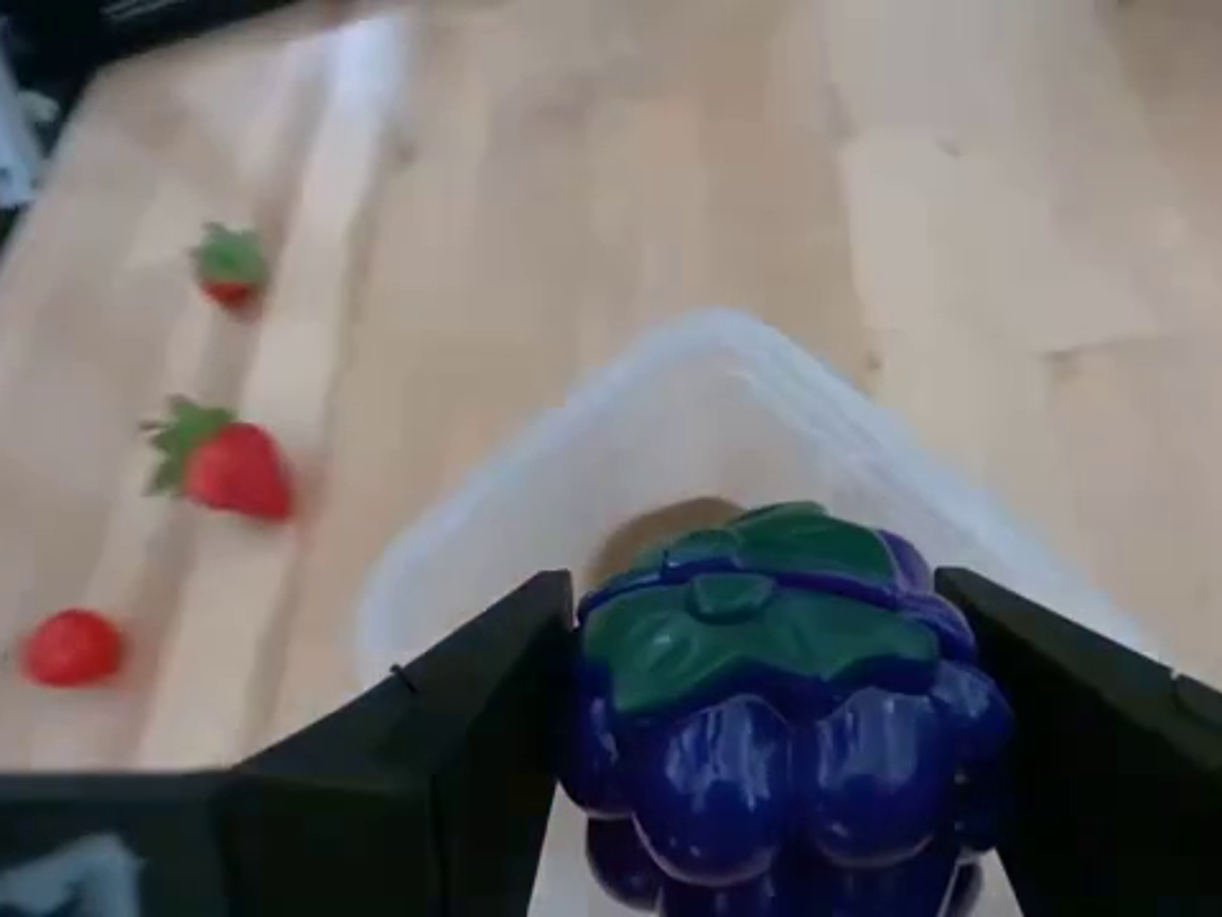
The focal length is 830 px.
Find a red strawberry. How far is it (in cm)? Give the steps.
Location: (77, 645)
Edge pixels: (73, 610), (73, 686)
Size in pixels = 686 - 610 = 76 px
Real size ≈ 2.4 cm
Depth = focal length × real size / size in pixels = 830 × 2.4 / 76 = 26.2 cm
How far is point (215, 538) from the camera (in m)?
0.288
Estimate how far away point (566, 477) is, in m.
0.206
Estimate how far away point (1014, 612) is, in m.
0.089
